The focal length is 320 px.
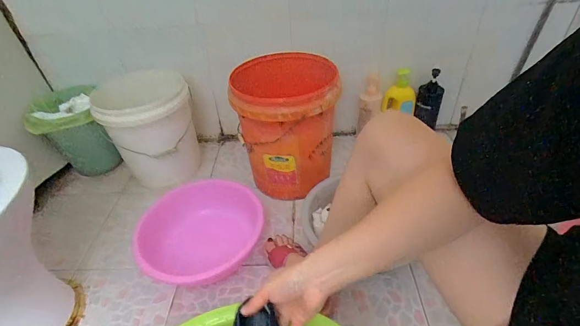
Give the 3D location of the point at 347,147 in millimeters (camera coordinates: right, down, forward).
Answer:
(196, -53, 1094)

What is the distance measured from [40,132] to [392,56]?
1081 mm

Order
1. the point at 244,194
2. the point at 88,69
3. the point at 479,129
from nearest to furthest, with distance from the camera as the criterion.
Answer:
the point at 479,129 → the point at 244,194 → the point at 88,69

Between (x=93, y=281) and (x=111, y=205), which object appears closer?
(x=93, y=281)

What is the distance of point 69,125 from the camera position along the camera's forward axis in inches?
37.62

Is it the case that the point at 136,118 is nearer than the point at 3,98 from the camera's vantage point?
Yes

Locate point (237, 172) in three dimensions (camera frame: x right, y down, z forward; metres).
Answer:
(-0.190, 0.035, 1.173)

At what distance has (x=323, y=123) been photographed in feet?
2.840

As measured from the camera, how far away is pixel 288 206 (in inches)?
39.53

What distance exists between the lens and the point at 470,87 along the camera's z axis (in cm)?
118.0

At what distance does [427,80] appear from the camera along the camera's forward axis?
1.092m

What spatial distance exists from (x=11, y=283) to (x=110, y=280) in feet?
0.652

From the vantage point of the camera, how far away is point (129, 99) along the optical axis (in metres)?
1.164

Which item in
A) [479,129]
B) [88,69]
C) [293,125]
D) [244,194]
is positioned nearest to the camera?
[479,129]

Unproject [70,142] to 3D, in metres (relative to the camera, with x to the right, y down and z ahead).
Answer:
(-0.700, -0.064, 1.023)

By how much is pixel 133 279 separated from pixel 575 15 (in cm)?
147.3

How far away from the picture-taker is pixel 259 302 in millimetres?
429

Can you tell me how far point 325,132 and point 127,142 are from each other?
567 mm

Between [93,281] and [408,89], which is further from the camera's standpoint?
[408,89]

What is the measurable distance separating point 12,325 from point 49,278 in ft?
0.361

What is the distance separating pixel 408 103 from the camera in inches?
45.21

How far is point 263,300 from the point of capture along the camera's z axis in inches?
16.84

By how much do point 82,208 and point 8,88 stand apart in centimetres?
49.3
